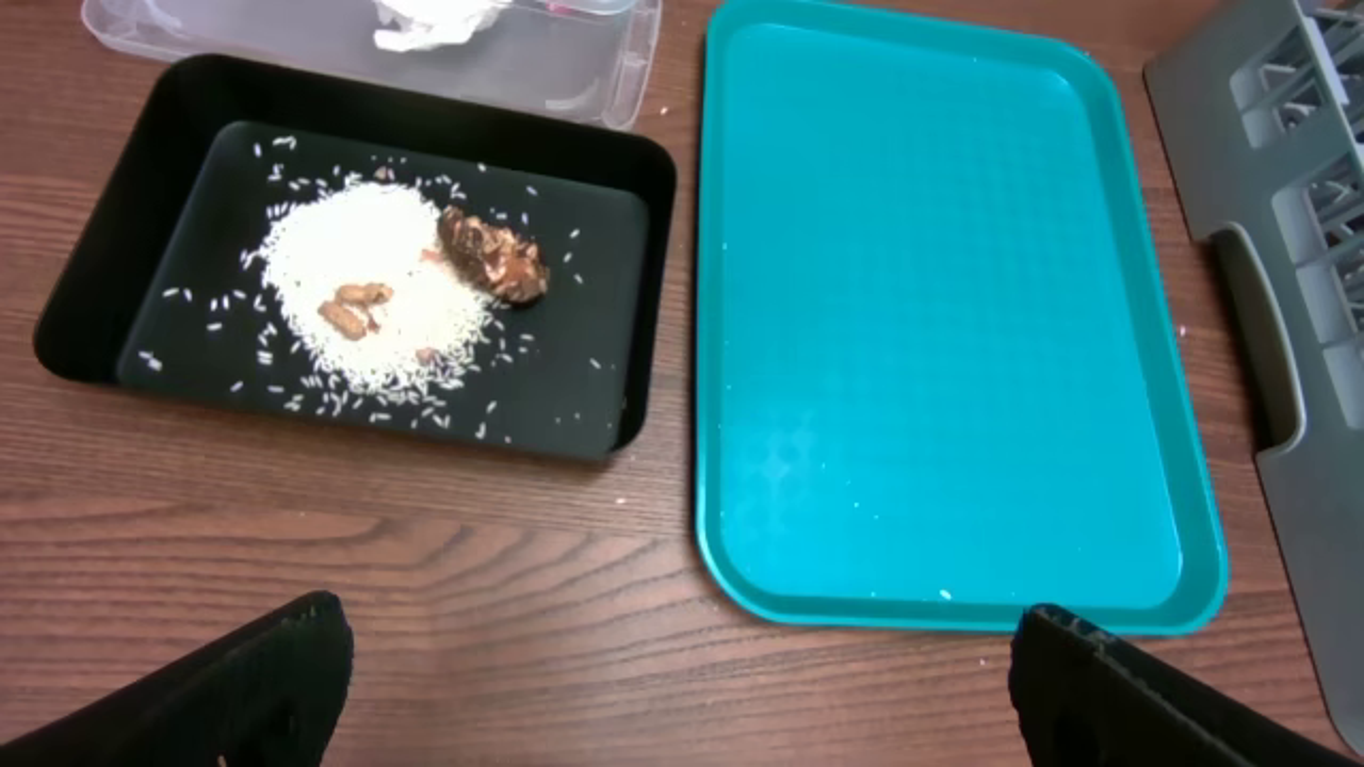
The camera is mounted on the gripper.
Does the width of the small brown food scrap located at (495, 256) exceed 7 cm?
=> no
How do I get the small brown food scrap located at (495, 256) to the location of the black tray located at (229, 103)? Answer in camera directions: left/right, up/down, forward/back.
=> 15 cm left, 9 cm up and 1 cm forward
